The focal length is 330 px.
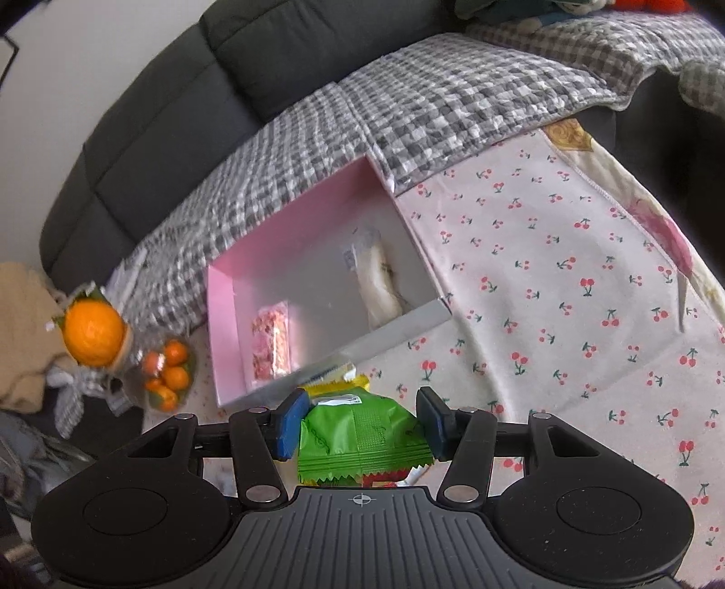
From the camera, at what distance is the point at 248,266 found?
0.438m

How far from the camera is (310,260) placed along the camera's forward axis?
1.266 ft

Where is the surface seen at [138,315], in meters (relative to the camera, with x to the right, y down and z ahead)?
(-0.443, 0.005, 0.566)

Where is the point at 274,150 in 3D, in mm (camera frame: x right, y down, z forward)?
(-168, -310, 579)

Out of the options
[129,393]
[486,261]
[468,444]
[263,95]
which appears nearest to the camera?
[468,444]

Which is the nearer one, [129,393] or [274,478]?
[274,478]

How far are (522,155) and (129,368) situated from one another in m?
0.594

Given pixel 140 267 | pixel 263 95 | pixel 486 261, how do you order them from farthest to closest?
pixel 140 267, pixel 263 95, pixel 486 261

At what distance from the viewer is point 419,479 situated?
0.229 m

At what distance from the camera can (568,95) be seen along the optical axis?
0.299m

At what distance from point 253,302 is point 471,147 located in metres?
0.326

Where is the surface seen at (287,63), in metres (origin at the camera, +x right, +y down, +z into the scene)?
(-0.179, -0.590, 0.628)

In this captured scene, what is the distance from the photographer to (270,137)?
0.655 metres

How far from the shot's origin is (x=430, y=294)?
29.7cm

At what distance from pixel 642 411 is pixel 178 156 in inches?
41.56

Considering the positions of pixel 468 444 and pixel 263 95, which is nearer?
pixel 468 444

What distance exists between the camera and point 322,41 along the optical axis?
23.25 inches

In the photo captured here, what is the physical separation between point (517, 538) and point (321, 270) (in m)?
0.348

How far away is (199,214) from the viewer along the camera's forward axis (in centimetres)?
63.4

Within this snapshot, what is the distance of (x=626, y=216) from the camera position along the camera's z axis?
237 mm

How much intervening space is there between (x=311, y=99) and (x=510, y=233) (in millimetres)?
598

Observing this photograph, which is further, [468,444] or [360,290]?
[360,290]

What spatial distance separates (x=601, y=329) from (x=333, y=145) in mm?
398
